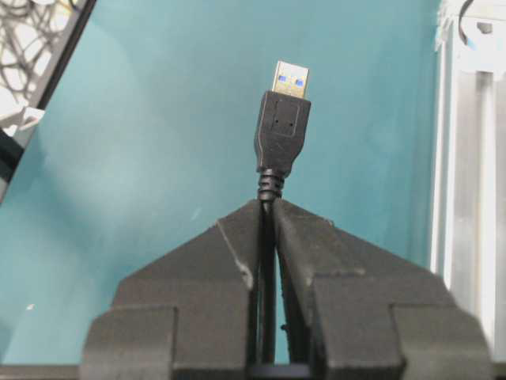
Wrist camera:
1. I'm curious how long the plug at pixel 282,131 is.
about 1.8 in
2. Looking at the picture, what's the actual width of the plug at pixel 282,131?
about 0.6 in
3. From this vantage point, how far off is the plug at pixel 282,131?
about 6.3 in
